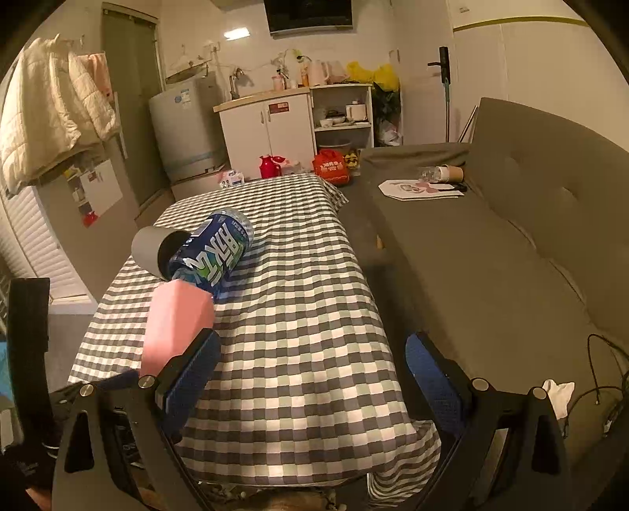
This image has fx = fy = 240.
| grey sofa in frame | yes |
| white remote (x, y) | white remote not found |
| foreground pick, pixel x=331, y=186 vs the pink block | the pink block |
